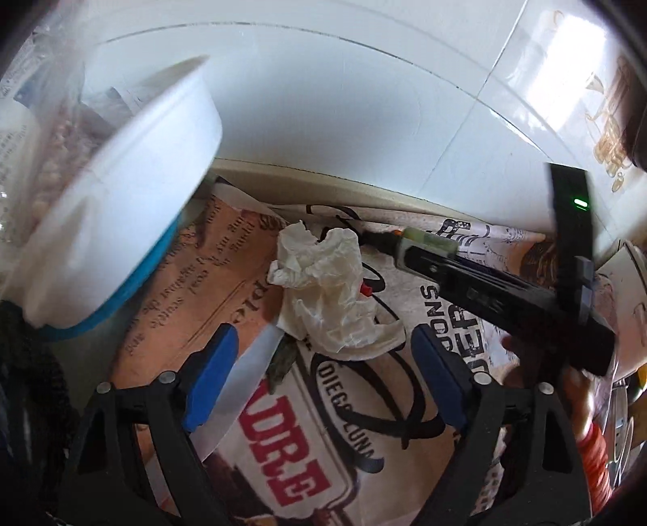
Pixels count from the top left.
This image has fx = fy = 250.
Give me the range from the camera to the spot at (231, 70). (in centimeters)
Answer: About 12.6 cm
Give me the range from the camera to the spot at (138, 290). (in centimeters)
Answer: About 13.7 cm
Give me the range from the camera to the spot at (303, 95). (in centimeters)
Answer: About 14.9 cm
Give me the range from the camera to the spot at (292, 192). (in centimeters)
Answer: About 20.9 cm
